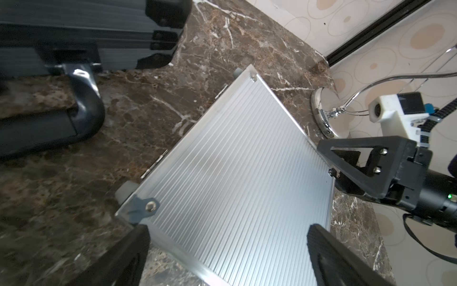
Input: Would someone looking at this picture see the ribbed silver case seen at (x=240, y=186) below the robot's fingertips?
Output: no
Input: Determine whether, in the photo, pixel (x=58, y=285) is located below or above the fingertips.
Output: below
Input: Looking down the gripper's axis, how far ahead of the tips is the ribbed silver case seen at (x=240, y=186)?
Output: 7.9cm
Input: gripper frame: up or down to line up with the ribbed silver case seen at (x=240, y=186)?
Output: down
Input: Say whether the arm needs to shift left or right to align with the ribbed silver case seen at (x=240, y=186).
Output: right
